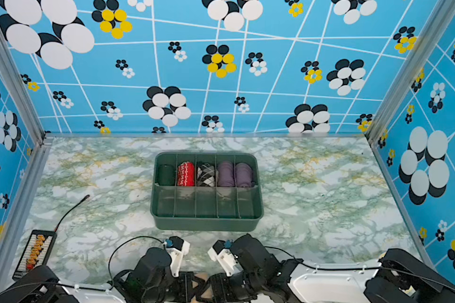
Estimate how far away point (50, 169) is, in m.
1.13
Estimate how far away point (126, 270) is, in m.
0.72
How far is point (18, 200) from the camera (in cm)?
111.1
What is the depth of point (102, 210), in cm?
103.3
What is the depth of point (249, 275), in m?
0.76
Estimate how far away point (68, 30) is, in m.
0.96
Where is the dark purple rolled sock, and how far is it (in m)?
(243, 170), 1.046 m
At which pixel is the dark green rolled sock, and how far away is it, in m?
(166, 173), 1.050 m
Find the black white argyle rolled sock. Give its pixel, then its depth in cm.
(205, 171), 104.4 cm
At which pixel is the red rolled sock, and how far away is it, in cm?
(186, 170), 104.9 cm
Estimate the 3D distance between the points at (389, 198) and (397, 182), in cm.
11.0
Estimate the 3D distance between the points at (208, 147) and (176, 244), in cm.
46.0
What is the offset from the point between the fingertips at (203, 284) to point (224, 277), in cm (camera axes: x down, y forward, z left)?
-4.1, -7.7, -4.3
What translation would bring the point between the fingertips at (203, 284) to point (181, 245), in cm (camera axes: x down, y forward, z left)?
-10.5, -3.3, 5.6
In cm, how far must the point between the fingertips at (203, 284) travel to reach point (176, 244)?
13.0
